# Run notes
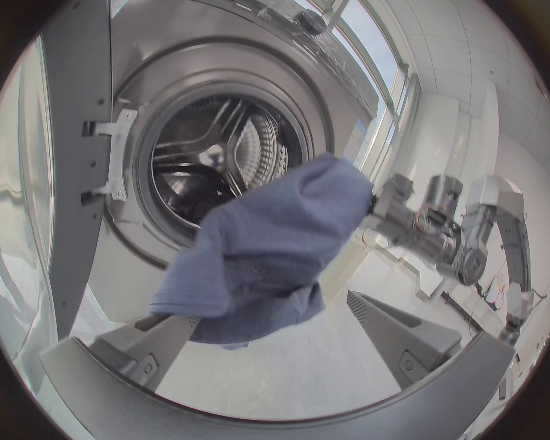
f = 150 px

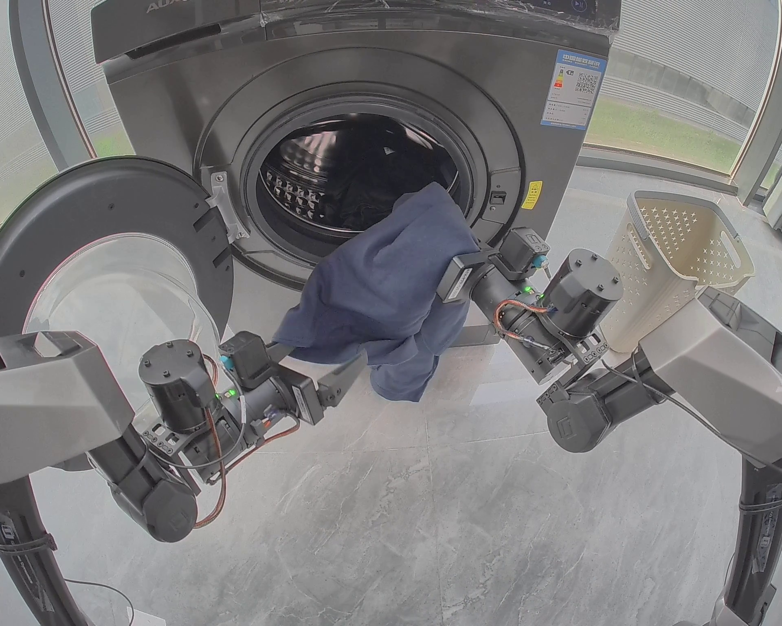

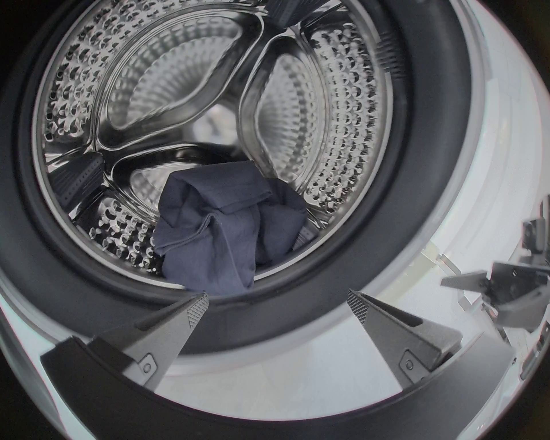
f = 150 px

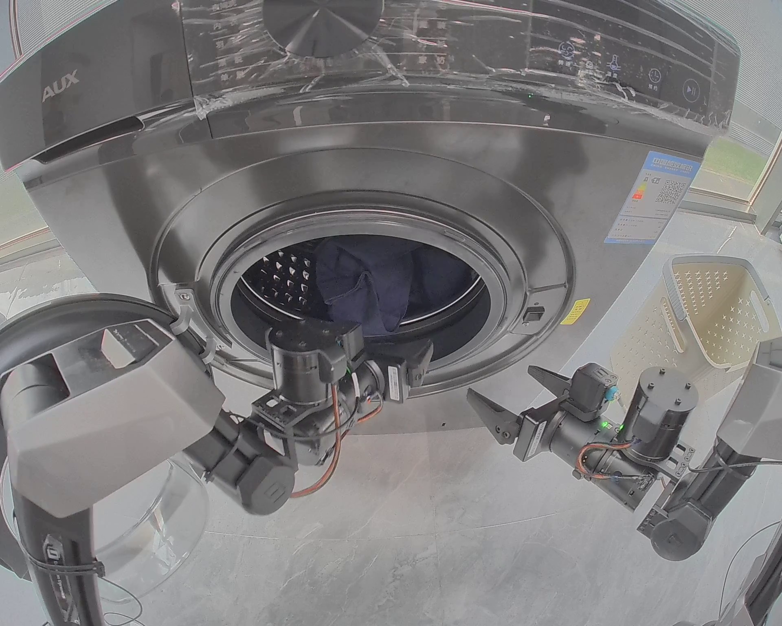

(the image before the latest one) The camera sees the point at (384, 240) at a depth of 4.7 inches.
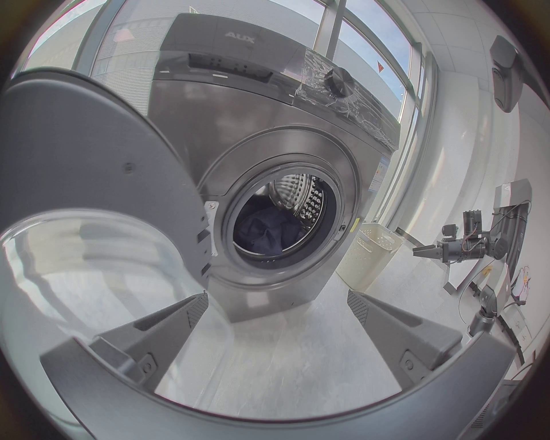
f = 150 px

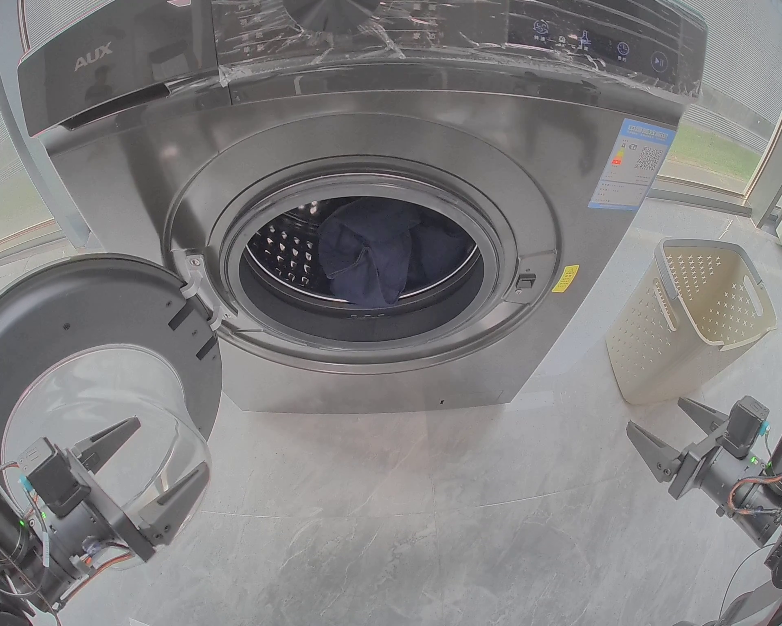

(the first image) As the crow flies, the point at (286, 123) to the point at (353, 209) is 7.9 inches.
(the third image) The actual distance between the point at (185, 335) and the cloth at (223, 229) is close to 4.3 inches.
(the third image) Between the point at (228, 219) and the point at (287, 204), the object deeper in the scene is the point at (287, 204).
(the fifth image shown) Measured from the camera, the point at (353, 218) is 17.2 inches away.
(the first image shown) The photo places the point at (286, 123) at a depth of 9.5 inches.
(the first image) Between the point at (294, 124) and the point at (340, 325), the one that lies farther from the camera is the point at (340, 325).
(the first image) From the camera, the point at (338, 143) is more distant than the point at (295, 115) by 3.1 inches.
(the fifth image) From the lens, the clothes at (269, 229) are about 19.6 inches away.
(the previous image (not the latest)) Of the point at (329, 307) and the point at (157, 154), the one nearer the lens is the point at (157, 154).
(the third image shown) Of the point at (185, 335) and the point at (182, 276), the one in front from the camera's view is the point at (185, 335).
